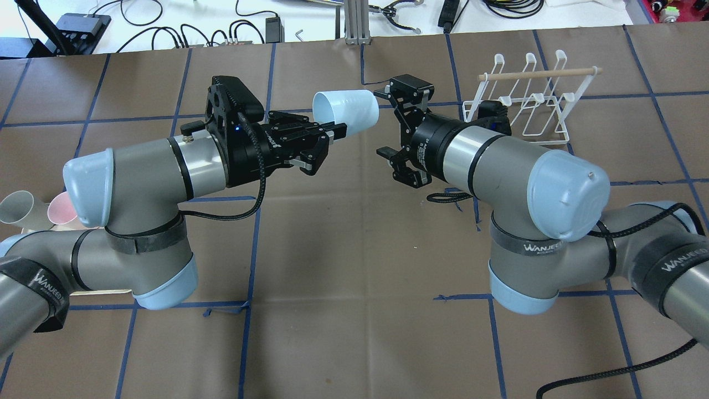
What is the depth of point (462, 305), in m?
0.771
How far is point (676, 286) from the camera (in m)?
0.352
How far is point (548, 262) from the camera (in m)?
0.396
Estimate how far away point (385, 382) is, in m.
0.720
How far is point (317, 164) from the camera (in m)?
0.503
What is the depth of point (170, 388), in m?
0.740
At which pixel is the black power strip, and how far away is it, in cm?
(448, 11), 119.8 cm
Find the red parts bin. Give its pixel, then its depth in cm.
(689, 10), 114.3 cm
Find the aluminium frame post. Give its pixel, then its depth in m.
(356, 24), 1.006 m
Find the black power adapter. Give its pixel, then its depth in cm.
(274, 30), 120.2 cm
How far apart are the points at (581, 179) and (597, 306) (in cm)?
56.3
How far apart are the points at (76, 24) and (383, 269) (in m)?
1.272
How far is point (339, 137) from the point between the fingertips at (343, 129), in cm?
1.8
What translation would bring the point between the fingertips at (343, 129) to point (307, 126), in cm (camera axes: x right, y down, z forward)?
-4.9, 0.0, -2.8
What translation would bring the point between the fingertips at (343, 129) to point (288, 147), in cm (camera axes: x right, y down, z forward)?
-6.8, 3.5, -7.0
